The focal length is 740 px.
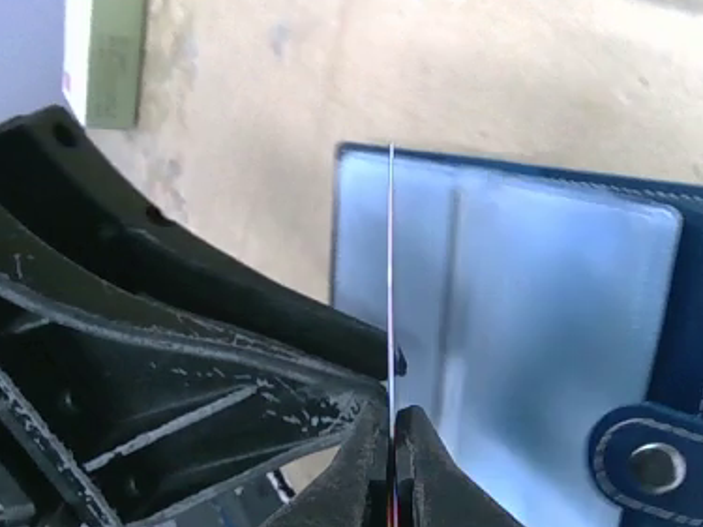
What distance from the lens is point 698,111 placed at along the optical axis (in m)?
0.152

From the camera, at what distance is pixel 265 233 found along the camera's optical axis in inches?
13.55

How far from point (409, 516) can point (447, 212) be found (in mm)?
132

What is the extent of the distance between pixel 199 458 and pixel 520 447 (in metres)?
0.087

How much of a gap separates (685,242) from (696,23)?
0.045 m

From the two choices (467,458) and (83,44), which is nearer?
(467,458)

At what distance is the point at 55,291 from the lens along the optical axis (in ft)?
0.560

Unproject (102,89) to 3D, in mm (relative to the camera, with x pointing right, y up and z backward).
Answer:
(-156, 108, -485)

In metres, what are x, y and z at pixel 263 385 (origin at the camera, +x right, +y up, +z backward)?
(-0.022, -0.031, -0.188)

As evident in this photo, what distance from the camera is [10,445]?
188mm

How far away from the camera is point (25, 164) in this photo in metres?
0.199

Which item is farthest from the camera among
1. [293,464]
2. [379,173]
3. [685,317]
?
[293,464]

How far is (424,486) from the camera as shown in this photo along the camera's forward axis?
0.311 feet

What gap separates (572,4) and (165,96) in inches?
12.55

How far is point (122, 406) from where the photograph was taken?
0.195m

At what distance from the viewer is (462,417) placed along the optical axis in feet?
0.678

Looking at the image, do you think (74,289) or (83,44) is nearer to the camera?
(74,289)

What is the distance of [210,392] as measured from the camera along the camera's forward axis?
0.624 ft

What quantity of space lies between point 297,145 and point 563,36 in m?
0.146

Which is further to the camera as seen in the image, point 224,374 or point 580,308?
point 224,374

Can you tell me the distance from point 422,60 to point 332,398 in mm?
112

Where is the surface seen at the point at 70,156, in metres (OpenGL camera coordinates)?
(-0.075, 0.028, -0.204)

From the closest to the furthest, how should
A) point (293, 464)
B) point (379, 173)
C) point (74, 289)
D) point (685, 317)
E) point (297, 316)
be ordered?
point (685, 317)
point (74, 289)
point (297, 316)
point (379, 173)
point (293, 464)
